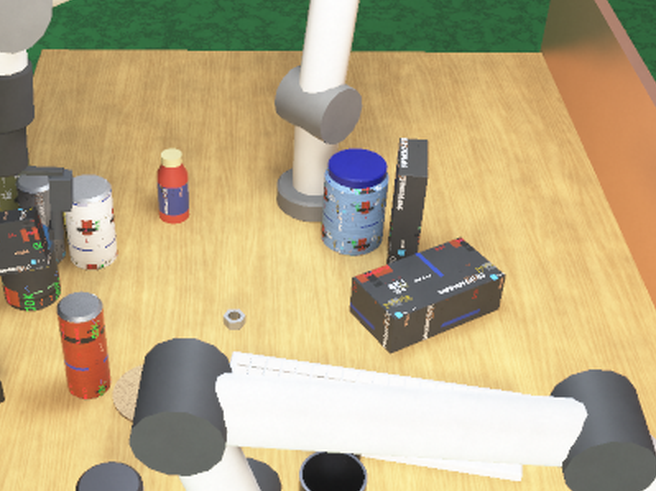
Input: how far is the surface at (x=38, y=196) from the can near (x=91, y=224) in real life
Output: 0.08 m.
Input: What's the camera's distance to the can near (x=91, y=224)?
Output: 1.40 m.
Input: How far into the scene is the surface at (x=535, y=158), counting from the camera?
Output: 1.73 m.
